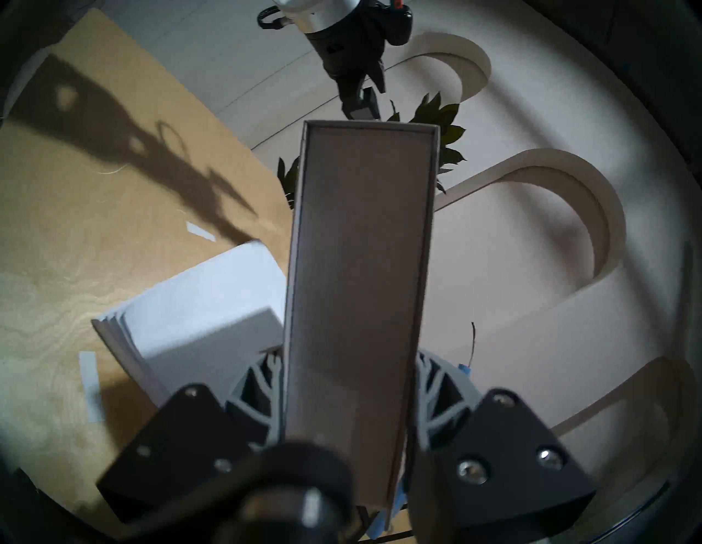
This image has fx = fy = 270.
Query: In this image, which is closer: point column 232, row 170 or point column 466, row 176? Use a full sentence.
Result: Checking point column 232, row 170 against point column 466, row 176, the one with less depth is point column 232, row 170.
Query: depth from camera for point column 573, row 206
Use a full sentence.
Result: Along the camera's viewing axis, point column 573, row 206 is 1.38 meters out.
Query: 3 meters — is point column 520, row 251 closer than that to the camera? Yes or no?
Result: yes
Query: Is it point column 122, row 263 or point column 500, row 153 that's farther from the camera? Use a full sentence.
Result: As for point column 122, row 263 and point column 500, row 153, the farther away is point column 500, row 153.
